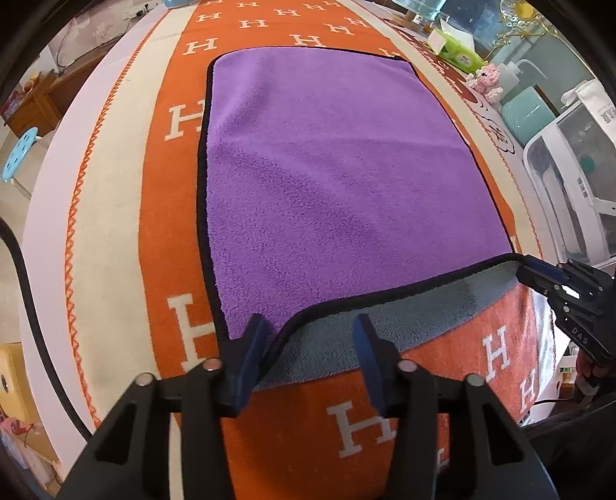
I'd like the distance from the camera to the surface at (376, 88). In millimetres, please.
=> 209 mm
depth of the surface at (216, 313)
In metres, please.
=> 0.128 m
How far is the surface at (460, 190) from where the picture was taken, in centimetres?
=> 19.3 cm
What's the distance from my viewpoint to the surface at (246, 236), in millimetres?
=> 141 mm
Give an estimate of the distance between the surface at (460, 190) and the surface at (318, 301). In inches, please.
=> 7.2 in
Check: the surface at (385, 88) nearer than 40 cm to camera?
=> Yes
